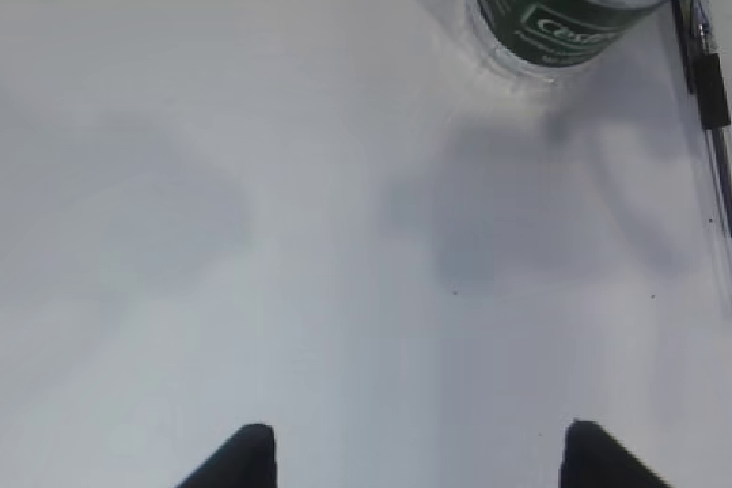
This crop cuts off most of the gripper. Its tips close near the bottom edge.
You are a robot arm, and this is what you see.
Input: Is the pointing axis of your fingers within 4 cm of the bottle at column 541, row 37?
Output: no
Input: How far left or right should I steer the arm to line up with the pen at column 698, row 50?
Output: 11.6 cm right, roughly.
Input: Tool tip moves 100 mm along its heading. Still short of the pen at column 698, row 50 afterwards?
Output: yes
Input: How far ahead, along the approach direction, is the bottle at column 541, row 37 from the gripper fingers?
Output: Around 13.4 cm forward.
